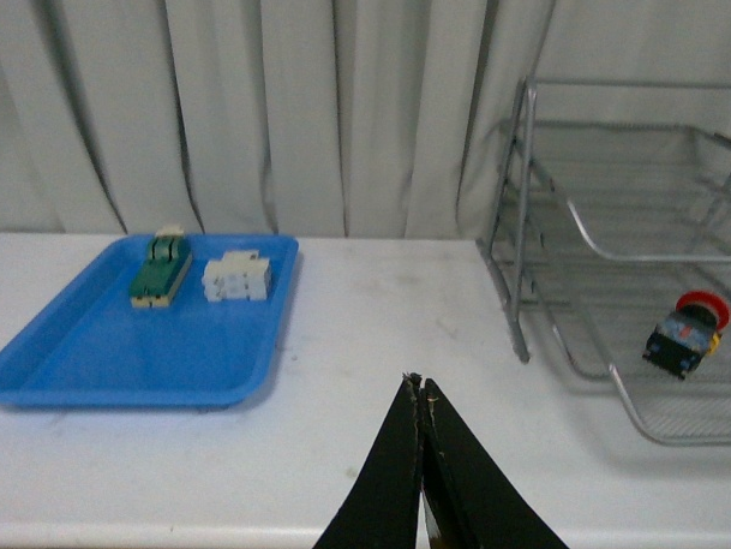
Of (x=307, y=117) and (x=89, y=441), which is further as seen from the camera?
(x=307, y=117)

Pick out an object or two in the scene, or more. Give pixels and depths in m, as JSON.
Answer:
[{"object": "rack", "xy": [525, 221], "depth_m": 0.490}]

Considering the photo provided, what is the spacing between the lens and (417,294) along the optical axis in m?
0.615

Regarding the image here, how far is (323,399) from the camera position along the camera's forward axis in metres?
0.460

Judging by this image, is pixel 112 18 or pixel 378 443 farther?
pixel 112 18

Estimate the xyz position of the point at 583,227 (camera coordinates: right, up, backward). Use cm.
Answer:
(17.7, 3.8, -38.5)

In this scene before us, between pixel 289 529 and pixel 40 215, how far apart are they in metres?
0.642

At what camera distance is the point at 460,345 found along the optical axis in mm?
531

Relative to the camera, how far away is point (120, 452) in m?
0.404

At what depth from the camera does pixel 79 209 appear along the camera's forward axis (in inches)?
27.83

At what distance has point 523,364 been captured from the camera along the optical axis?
1.654 ft

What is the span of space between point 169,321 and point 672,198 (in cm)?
68.0

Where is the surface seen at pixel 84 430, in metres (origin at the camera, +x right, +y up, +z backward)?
(-0.251, -0.139, -0.425)

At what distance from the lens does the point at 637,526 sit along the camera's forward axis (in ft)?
1.152

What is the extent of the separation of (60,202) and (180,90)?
0.841 ft

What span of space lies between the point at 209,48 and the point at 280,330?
13.82 inches

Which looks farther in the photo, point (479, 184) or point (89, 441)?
point (479, 184)

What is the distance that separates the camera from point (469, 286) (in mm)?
634
